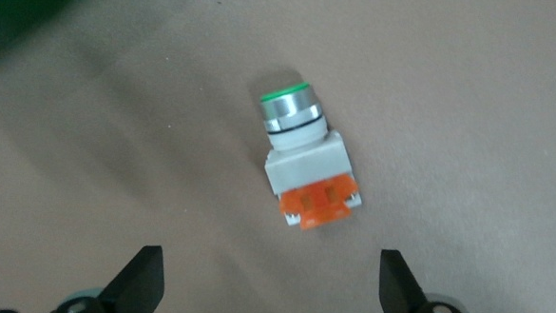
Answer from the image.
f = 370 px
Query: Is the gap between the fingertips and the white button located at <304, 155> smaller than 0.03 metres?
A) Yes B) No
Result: B)
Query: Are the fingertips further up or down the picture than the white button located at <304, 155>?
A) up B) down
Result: B)
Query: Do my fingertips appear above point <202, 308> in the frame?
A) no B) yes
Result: B)
